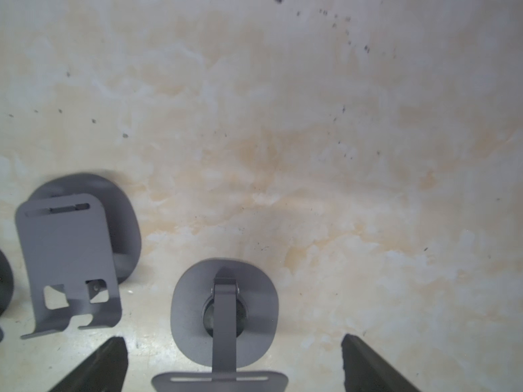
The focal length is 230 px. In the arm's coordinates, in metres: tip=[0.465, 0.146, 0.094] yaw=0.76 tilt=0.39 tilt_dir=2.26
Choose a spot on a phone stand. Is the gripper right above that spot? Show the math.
Phone stand: pixel (223, 305)
Where the gripper would land: (233, 280)
Error right in the picture ≈ -0.007 m
Error up in the picture ≈ -0.013 m
Picture right, in the arm's axes = (cos(yaw), sin(yaw)) = (cos(0.76), sin(0.76)) = (0.725, 0.689)
Picture up, in the arm's axes = (-sin(yaw), cos(yaw)) = (-0.689, 0.725)
Move = error right × picture right + error up × picture up = -0.007 × (0.725, 0.689) + (-0.013) × (-0.689, 0.725) = (0.004, -0.014) m
Target = tip + move = (0.465, 0.146) + (0.004, -0.014) = (0.469, 0.132) m
Length of the move = √(0.004² + (-0.014)²) = 0.015 m
Lined up (within 0.02 m)? 0.015 < 0.02, so yes
